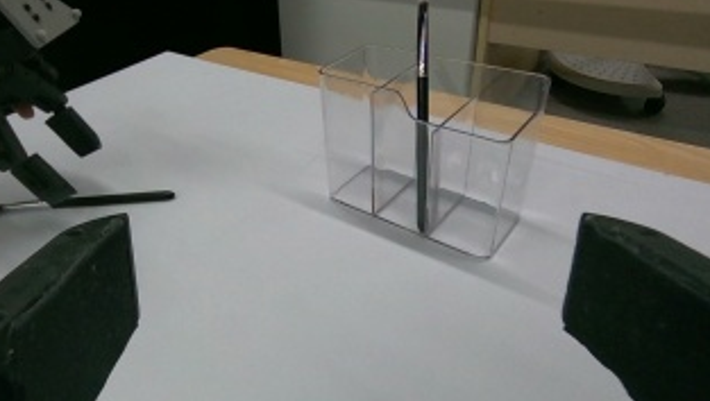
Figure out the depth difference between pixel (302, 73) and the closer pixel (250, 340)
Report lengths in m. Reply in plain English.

That's about 0.370 metres.

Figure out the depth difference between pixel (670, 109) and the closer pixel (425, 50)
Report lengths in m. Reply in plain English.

That's about 1.465 metres.

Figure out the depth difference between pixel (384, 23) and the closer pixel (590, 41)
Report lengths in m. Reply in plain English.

That's about 0.258 metres.

